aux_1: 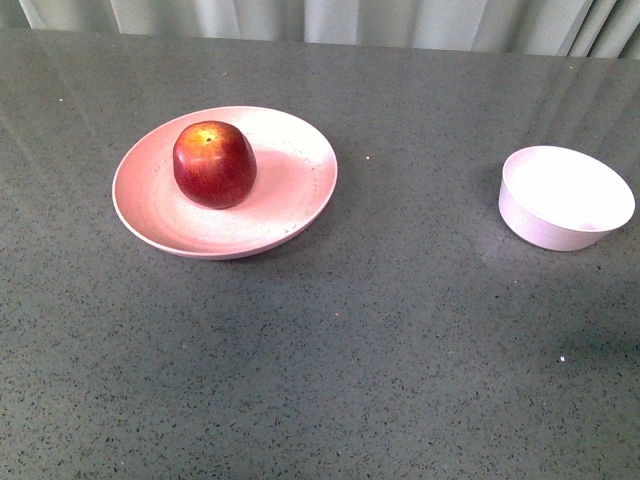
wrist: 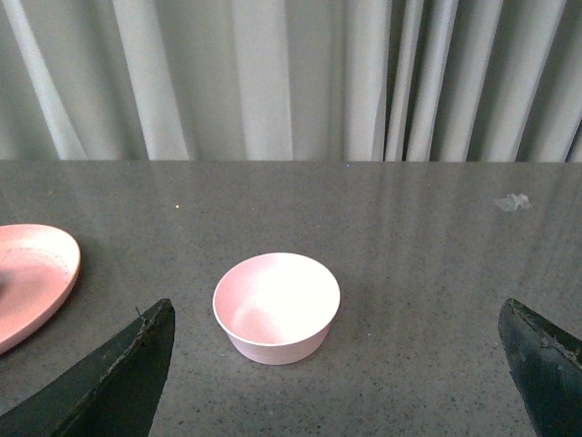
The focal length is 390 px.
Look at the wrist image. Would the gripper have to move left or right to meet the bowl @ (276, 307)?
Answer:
left
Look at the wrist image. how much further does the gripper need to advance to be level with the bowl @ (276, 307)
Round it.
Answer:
0.24 metres
